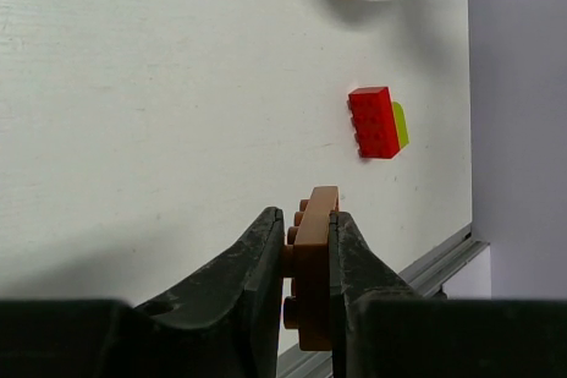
### Reading the picture as a north-up map, is the red brick seen at (370, 120) further south than the orange brick seen at (312, 279)?
no

### Rotate this image 180 degrees: would the red brick seen at (370, 120) then appear lower than the orange brick seen at (312, 279)?
yes

### A laser rangefinder at the camera fires one pulse that strikes both the red brick seen at (370, 120) and the orange brick seen at (312, 279). Does the reflection off the red brick seen at (370, 120) come back earlier?
no

### Suppose both were swapped for identical balls at the same spots. Which ball would appear tinier, the red brick seen at (370, 120) or the orange brick seen at (312, 279)?
the red brick

